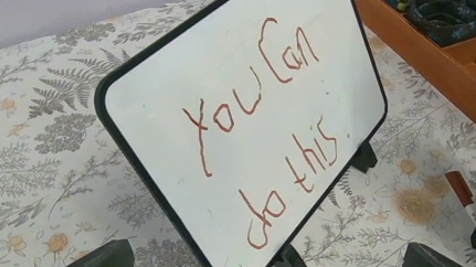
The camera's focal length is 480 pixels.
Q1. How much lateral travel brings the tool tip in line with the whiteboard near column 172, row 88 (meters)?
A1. 0.072m to the left

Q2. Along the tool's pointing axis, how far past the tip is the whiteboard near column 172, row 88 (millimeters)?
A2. approx. 191mm

